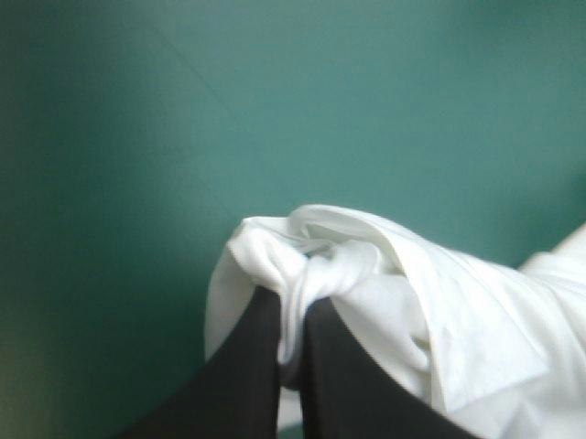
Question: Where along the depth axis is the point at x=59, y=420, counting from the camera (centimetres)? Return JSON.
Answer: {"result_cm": 24}

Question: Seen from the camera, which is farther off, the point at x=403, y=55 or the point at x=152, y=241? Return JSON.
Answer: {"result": "point at x=403, y=55"}

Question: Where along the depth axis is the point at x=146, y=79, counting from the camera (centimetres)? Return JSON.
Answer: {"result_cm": 30}

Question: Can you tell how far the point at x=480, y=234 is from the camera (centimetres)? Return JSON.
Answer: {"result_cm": 32}

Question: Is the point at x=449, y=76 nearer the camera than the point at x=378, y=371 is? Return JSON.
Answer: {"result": false}

